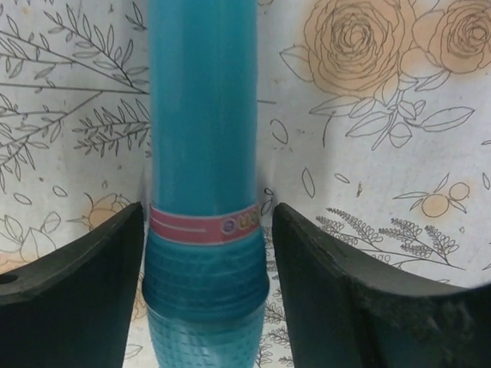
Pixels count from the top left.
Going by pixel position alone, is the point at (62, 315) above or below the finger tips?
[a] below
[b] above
[a] below
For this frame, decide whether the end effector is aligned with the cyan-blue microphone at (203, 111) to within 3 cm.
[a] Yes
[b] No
[b] No
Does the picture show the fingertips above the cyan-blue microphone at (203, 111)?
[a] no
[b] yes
[a] no
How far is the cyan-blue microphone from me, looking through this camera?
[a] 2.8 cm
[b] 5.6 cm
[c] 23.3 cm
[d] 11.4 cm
[d] 11.4 cm
